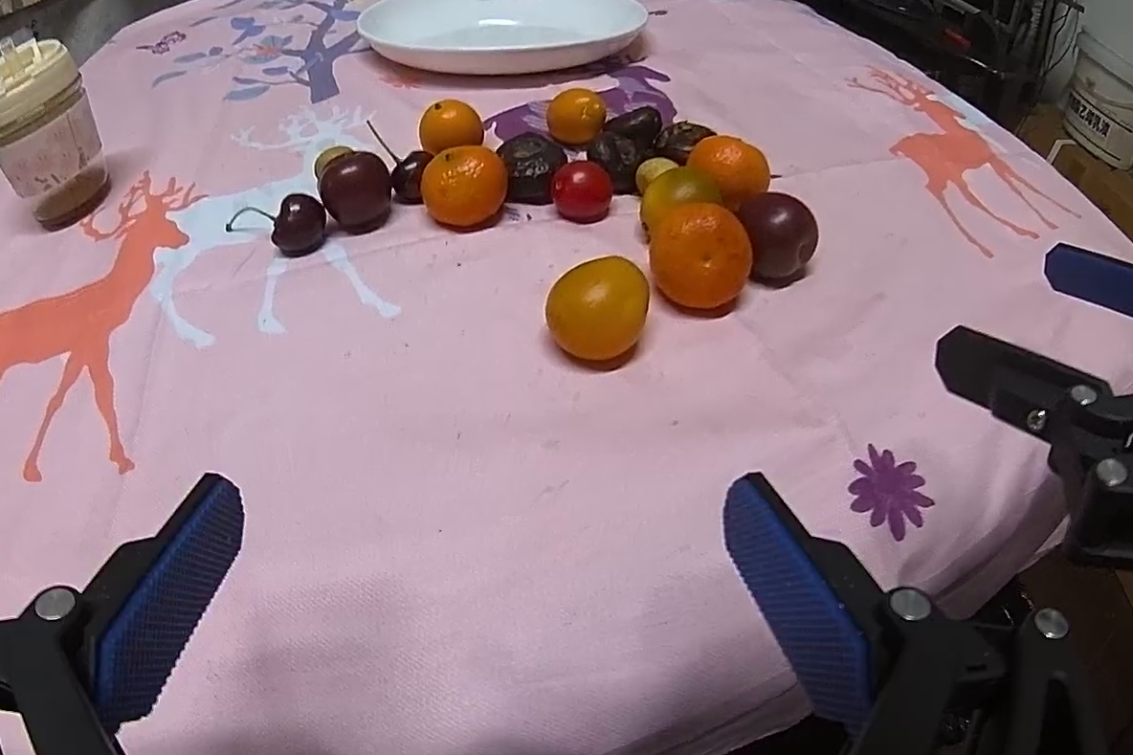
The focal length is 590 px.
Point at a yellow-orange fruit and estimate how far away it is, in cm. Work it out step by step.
Position in the image: (597, 307)
Edge pixels: (598, 257), (598, 365)
Apparent size = 365 - 257 = 108 px
True size ≈ 4.0 cm
Depth = focal length × true size / apparent size = 590 × 4.0 / 108 = 21.9 cm
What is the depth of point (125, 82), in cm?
51.3
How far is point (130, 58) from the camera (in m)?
0.570
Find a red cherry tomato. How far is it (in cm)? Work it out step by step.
Position in the image: (582, 190)
Edge pixels: (582, 160), (582, 223)
Apparent size = 223 - 160 = 63 px
True size ≈ 3.1 cm
Depth = focal length × true size / apparent size = 590 × 3.1 / 63 = 29.0 cm
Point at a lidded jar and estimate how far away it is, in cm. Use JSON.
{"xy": [40, 131], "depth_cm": 28.4}
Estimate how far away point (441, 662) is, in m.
0.140
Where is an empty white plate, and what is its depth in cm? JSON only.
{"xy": [501, 25], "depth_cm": 51.9}
